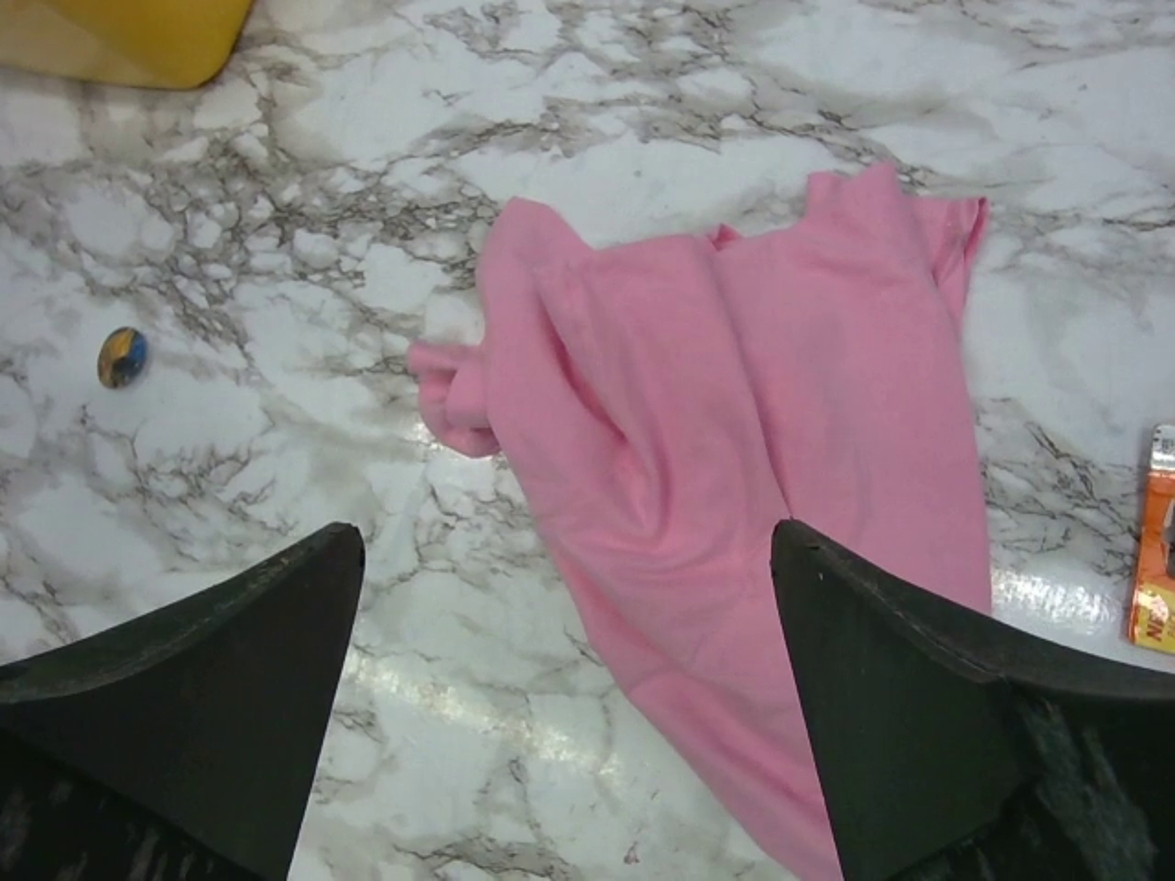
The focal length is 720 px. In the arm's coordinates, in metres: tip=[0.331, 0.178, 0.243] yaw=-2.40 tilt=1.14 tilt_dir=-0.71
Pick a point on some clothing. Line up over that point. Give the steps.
Clothing: at (683, 393)
Going straight down, the gripper lands at: (689, 588)
Error right in the picture ~ 0.004 m
Error up in the picture ~ 0.086 m
Picture right, in the arm's axes = (cos(yaw), sin(yaw)) = (cos(-2.40), sin(-2.40)) = (-0.737, -0.675)
Picture up, in the arm's axes = (-sin(yaw), cos(yaw)) = (0.675, -0.737)
Move = error right * picture right + error up * picture up = 0.004 * (-0.737, -0.675) + 0.086 * (0.675, -0.737) = (0.055, -0.066) m
New position = tip + move = (0.331, 0.178) + (0.055, -0.066) = (0.386, 0.112) m
Length of the move = sqrt(0.055**2 + (-0.066)**2) = 0.086 m
Lined up before the move (within 0.02 m)? 0.086 >= 0.02, so no
